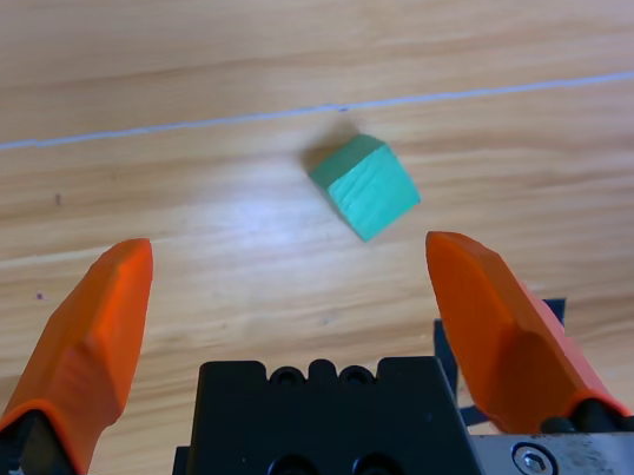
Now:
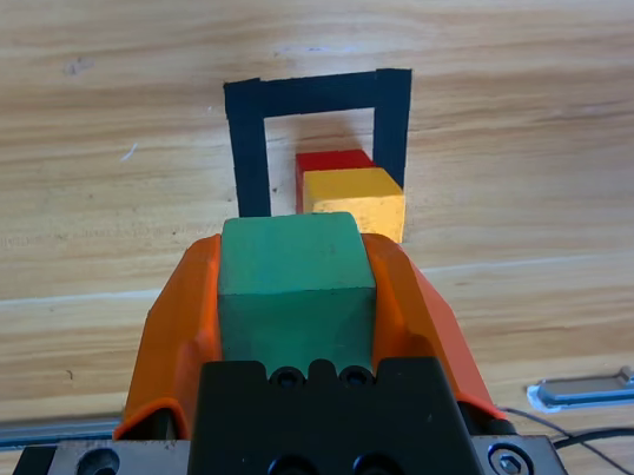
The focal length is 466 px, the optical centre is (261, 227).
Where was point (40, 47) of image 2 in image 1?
[303, 308]
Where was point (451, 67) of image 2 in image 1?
[592, 294]
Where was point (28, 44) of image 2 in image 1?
[295, 306]
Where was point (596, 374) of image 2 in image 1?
out of view
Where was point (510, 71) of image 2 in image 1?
[632, 292]
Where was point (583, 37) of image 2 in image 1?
out of view
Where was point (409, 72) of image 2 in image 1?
[564, 300]
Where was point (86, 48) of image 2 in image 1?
[338, 306]
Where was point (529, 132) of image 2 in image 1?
out of view
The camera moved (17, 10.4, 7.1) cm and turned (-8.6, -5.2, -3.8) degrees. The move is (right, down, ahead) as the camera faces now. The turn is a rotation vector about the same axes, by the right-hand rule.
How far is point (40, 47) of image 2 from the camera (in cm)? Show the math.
Match in image 1: (303, 308)
Lens distortion: small
Corrected for the turn = (303, 308) rotated by (8.6, 5.2, 3.8) degrees = (342, 242)
Shift in x = 342 - 40 = 302 px
Pixels from centre = 342 - 261 = 81 px
Depth = (focal length * move right - pixels from centre * move ahead) / shift = (466 * 17 - 81 * 7.1) / 302 = (7922 - 575.1) / 302 = 7346.9 / 302 = 24.3 cm
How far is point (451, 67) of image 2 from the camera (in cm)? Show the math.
Match in image 1: (592, 294)
Lens distortion: small
Corrected for the turn = (592, 294) rotated by (8.6, 5.2, 3.8) degrees = (651, 250)
Shift in x = 651 - 451 = 200 px
Pixels from centre = 651 - 261 = 390 px
Depth = (focal length * move right - pixels from centre * move ahead) / shift = (466 * 17 - 390 * 7.1) / 200 = (7922 - 2769) / 200 = 5153 / 200 = 25.8 cm
